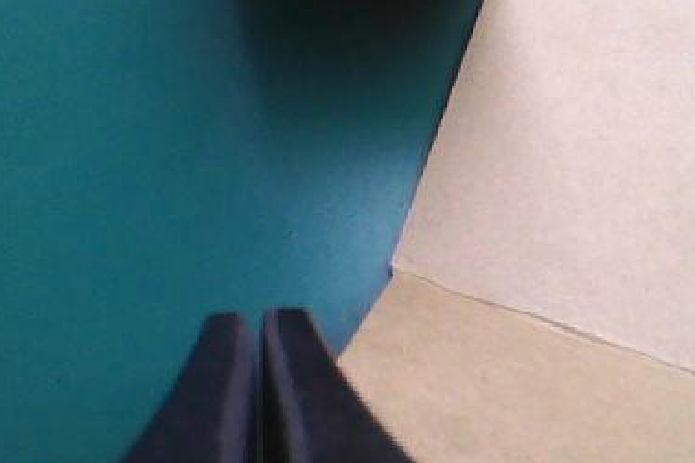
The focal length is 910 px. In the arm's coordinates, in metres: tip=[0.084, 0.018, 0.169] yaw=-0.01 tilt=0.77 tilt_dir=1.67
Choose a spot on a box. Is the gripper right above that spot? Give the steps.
Box: at (659, 168)
Spot straight below the gripper: (302, 440)
Offset right in the image ≈ 0.088 m
Offset up in the image ≈ 0.059 m
Image right, in the arm's axes = (cos(yaw), sin(yaw)) = (cos(-0.01), sin(-0.01)) = (1.000, -0.010)
Image up, in the arm's axes = (-sin(yaw), cos(yaw)) = (0.010, 1.000)
Move = offset right * image right + offset up * image up = 0.088 * (1.000, -0.010) + 0.059 * (0.010, 1.000) = (0.089, 0.058) m
Goal = tip + move = (0.084, 0.018) + (0.089, 0.058) = (0.173, 0.076) m
Length of the move = sqrt(0.089^2 + 0.058^2) = 0.106 m
Lined up (within 0.02 m)? 0.106 >= 0.02, so no
